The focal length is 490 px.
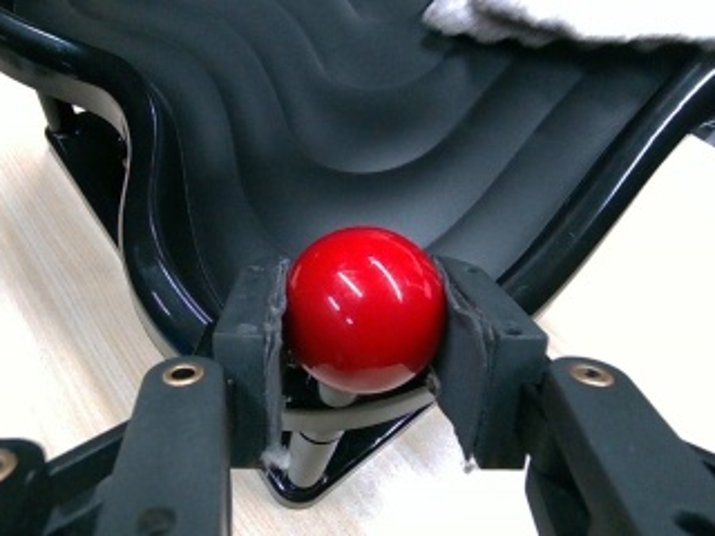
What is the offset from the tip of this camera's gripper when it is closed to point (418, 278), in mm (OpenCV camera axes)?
(11, -5, -30)

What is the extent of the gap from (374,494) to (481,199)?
132 mm

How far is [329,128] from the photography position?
17.6 cm

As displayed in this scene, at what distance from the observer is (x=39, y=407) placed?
0.199 metres

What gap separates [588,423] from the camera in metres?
0.061

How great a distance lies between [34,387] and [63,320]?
3.5 cm

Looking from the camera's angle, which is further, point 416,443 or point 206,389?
point 416,443

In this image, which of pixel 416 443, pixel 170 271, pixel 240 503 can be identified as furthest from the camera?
pixel 416 443

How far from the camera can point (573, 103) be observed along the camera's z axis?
16.2cm

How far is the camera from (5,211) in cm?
25.6

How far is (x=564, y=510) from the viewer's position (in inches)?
2.59

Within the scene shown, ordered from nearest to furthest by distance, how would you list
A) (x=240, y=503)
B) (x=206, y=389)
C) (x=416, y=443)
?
(x=206, y=389)
(x=240, y=503)
(x=416, y=443)

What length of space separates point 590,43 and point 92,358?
0.782 ft

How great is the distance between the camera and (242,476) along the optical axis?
0.654 feet

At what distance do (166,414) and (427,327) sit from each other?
43mm

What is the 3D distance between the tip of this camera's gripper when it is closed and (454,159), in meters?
0.075

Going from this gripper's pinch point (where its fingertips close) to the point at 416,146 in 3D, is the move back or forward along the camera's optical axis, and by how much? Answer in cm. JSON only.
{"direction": "forward", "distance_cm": 5.7}

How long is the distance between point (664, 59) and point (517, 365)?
0.488 ft

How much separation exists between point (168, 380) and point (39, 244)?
0.235 m

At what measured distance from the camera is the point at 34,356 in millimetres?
212

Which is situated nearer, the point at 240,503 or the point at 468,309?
the point at 468,309

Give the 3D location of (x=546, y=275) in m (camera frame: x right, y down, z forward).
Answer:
(0.042, 0.002, 0.114)

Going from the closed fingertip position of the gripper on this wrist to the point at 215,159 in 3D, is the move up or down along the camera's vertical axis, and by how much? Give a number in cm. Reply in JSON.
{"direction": "up", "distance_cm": 4.4}

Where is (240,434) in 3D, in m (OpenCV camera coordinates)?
(-0.018, 0.025, 0.071)

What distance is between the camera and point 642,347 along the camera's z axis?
279 millimetres

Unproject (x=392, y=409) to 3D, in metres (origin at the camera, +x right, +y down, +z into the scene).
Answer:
(0.007, 0.029, 0.101)

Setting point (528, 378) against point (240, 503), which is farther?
point (240, 503)
